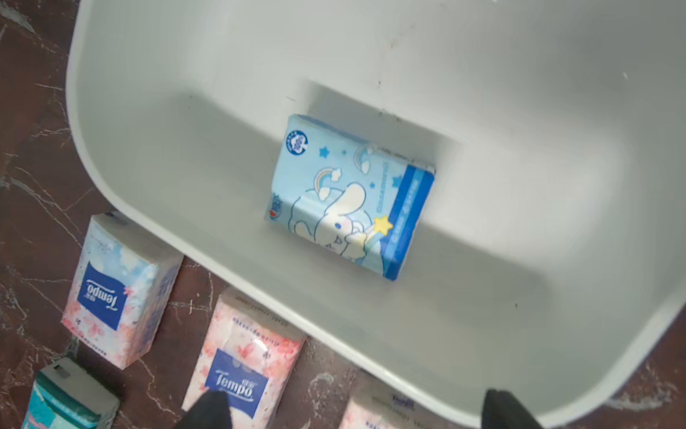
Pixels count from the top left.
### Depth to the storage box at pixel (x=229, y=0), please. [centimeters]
20.4 cm

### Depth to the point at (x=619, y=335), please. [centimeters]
13.6 cm

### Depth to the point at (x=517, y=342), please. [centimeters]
16.8 cm

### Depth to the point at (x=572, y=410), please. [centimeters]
13.8 cm

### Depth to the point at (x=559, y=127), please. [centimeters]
17.5 cm

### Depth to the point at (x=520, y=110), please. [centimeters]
17.8 cm

